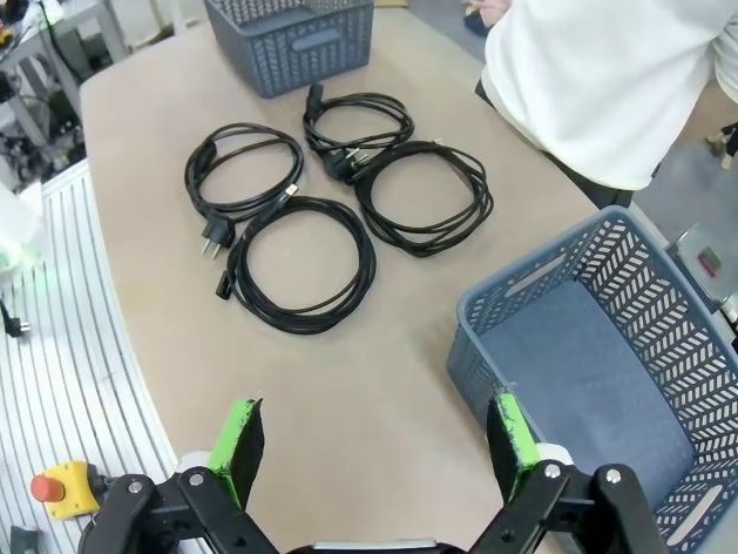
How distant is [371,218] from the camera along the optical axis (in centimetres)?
50.4

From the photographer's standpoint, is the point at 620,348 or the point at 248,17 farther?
the point at 248,17

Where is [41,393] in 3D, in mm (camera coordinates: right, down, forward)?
(-535, 188, 527)

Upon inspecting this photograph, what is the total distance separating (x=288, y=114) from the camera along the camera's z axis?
60.5 cm

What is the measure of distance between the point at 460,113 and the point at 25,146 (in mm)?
2359

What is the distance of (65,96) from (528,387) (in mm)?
2351

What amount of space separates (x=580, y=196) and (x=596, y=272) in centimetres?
15.0

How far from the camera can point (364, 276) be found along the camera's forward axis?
456mm

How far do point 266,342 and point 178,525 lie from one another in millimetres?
355

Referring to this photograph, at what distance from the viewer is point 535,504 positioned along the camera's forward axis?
0.257 ft

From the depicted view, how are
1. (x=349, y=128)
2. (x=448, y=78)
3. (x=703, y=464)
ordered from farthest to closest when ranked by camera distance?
(x=448, y=78) > (x=349, y=128) > (x=703, y=464)

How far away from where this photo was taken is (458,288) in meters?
0.464

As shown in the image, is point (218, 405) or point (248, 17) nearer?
point (218, 405)

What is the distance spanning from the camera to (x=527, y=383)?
0.408m

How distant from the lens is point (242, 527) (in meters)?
0.074

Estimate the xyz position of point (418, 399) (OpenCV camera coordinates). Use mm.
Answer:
(49, 121, 405)

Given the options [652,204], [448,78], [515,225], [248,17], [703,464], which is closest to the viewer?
[703,464]

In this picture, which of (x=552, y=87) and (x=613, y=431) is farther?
(x=552, y=87)

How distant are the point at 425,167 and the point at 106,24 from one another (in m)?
1.339

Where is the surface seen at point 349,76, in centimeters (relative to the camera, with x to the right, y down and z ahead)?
(-3.3, -33.2, 65.2)

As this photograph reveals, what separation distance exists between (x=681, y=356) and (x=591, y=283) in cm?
13.7

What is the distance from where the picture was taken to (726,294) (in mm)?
982

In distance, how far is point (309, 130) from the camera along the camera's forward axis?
1.828ft
